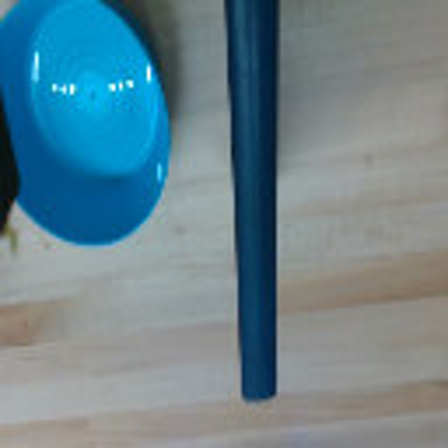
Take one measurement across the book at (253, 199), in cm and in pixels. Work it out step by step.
Physical span ~ 1.6 cm
Edge pixels: (236, 199), (274, 199)
Span in pixels = 274 - 236 = 38 px
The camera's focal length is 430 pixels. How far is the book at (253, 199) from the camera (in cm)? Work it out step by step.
Distance from the camera = focal length * physical span / span in pixels = 430 * 1.6 / 38 = 18.1 cm
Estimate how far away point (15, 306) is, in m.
0.385
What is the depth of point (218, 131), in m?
0.311
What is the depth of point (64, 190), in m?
0.319
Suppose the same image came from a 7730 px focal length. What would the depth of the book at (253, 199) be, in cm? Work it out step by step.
Distance from the camera = focal length * physical span / span in pixels = 7730 * 1.6 / 38 = 325.5 cm
